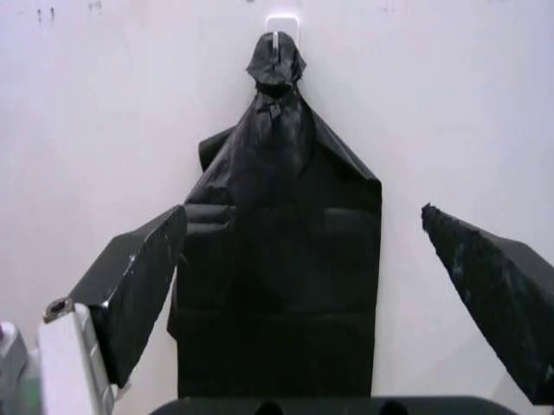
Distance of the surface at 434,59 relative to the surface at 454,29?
Looks like 31 millimeters.
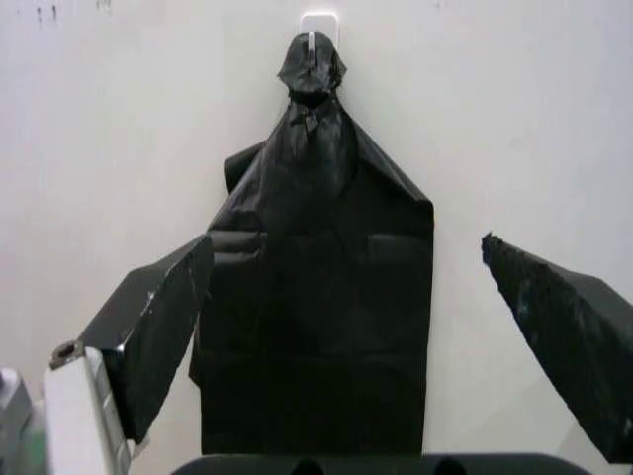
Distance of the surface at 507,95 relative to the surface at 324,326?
Looks like 275 millimeters.
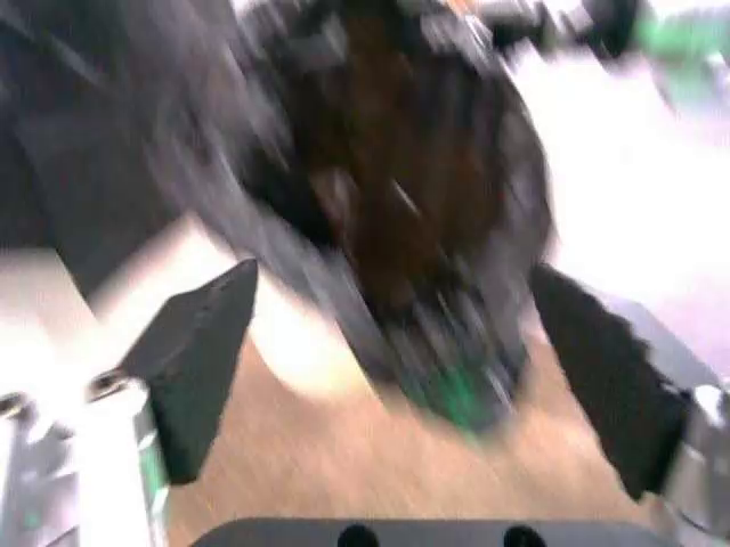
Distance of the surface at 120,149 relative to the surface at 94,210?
Looks like 46 millimeters.
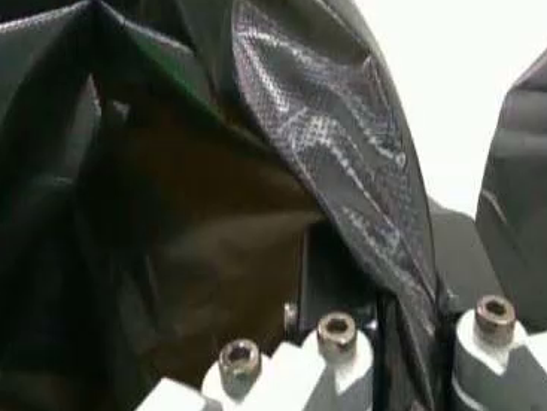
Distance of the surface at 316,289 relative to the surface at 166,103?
Looks like 60 millimeters.
